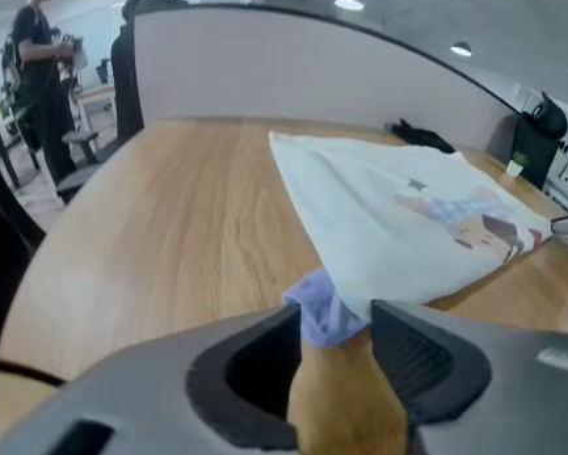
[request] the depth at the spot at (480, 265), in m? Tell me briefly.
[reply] Approximately 0.139 m.
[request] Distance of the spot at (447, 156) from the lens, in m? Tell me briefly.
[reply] Depth: 0.331 m.
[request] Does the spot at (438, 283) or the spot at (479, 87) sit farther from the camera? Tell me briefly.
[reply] The spot at (479, 87) is the farther one.
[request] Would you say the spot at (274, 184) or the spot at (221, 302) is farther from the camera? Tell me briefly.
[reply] The spot at (274, 184) is more distant.
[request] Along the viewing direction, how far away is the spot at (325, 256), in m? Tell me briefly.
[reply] About 0.154 m.
